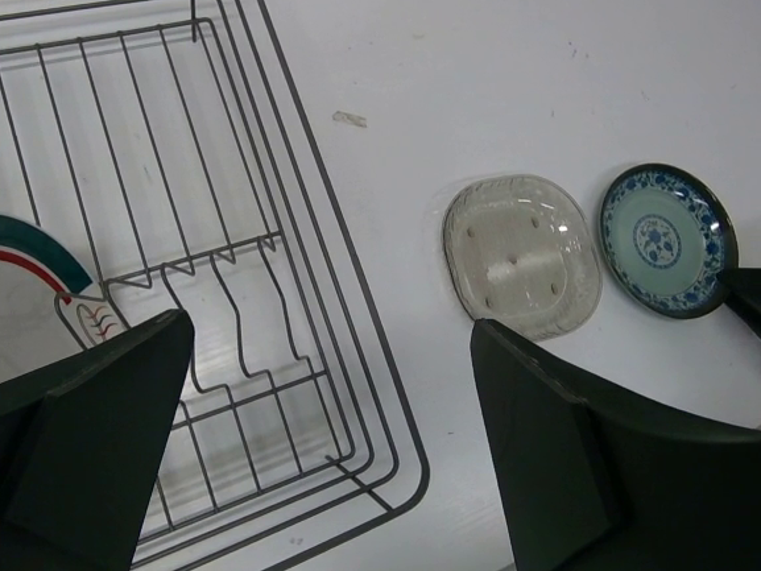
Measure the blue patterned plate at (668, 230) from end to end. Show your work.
Real size: about 15.1 cm
Edge pixels: (632, 168), (705, 315)
Size in pixels = sqrt((705 - 632)^2 + (315 - 168)^2) = 164 px
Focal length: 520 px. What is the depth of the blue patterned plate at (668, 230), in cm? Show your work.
Distance = focal length * real size / size in pixels = 520 * 15.1 / 164 = 47.9 cm
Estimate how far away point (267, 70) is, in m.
0.447
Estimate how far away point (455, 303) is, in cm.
43.6
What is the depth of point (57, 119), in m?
0.396
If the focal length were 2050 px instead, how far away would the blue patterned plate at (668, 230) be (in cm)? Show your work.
Distance = focal length * real size / size in pixels = 2050 * 15.1 / 164 = 188.8 cm
